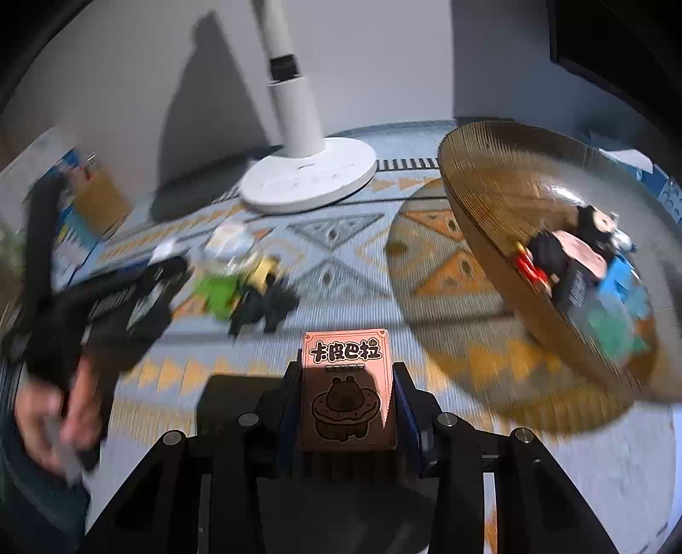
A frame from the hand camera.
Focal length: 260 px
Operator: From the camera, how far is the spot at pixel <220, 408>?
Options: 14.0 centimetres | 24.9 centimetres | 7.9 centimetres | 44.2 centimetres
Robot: 14.0 centimetres
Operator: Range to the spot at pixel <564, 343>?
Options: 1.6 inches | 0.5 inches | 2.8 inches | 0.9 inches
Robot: 2.8 inches
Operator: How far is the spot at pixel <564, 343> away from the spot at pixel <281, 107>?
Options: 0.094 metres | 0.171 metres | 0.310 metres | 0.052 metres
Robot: 0.310 metres
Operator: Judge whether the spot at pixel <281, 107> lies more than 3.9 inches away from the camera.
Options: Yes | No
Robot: Yes
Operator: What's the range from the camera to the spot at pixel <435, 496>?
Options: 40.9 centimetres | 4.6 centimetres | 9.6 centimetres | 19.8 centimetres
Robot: 9.6 centimetres
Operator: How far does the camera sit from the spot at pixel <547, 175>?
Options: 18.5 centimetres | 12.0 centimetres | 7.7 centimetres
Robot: 18.5 centimetres
